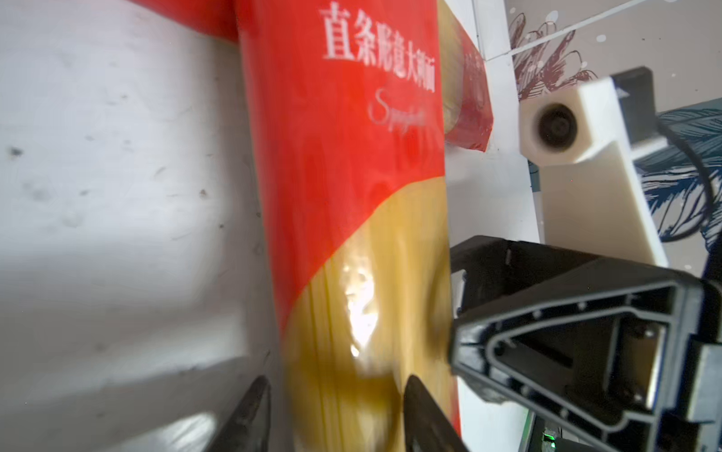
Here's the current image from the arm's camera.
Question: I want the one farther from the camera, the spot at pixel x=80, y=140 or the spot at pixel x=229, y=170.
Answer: The spot at pixel x=229, y=170

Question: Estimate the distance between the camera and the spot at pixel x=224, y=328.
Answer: Approx. 0.089 m

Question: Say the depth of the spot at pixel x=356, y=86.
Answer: Approx. 0.075 m

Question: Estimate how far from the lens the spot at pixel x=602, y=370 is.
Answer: Approx. 0.122 m

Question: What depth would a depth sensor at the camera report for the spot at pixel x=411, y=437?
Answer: Approx. 0.085 m

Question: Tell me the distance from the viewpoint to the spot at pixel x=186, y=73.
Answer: Approx. 0.083 m

